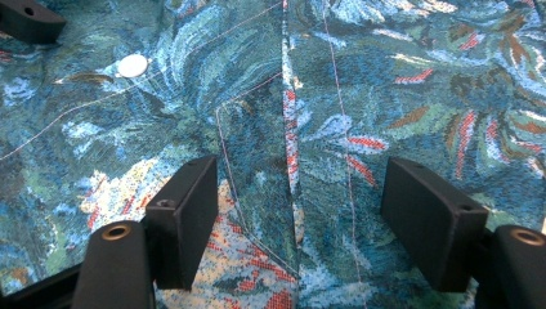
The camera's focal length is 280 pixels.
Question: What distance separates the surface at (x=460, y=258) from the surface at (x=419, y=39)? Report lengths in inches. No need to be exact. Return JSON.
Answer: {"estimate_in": 4}

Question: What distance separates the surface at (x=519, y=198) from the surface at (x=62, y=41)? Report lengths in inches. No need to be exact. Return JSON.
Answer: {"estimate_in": 8}

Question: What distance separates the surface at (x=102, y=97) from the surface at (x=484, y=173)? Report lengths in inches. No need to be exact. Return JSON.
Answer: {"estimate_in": 6}

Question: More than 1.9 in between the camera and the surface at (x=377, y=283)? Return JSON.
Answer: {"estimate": true}

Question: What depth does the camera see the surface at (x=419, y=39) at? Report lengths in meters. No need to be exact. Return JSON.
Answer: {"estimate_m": 0.13}

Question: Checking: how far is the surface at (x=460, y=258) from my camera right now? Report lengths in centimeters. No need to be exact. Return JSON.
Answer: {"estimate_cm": 7}

